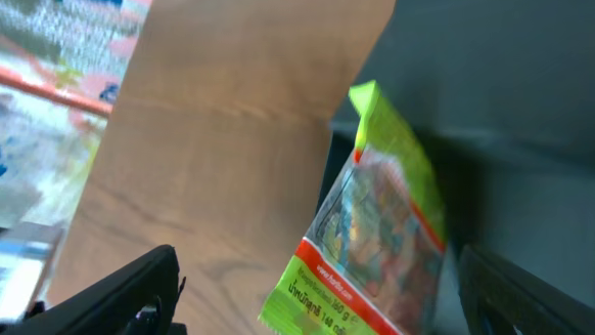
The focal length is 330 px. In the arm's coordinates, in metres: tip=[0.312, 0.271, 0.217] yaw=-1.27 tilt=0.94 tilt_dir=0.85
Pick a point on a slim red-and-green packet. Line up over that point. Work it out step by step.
Slim red-and-green packet: pixel (356, 288)
Spot straight below the gripper: (475, 267)
Gap right in the image ≈ -0.030 m
Gap up in the image ≈ -0.009 m
Image right, in the arm's axes = (cos(yaw), sin(yaw)) = (cos(-1.27), sin(-1.27)) = (0.296, -0.955)
Image up, in the arm's axes = (-sin(yaw), cos(yaw)) = (0.955, 0.296)
Move = gap right × image right + gap up × image up = -0.030 × (0.296, -0.955) + (-0.009) × (0.955, 0.296) = (-0.017, 0.026) m
Goal = tip + move = (0.312, 0.271) + (-0.017, 0.026) = (0.295, 0.297) m
Length of the move = √((-0.017)² + 0.026²) = 0.031 m
Already lined up (within 0.02 m)? 0.031 ≥ 0.02, so no
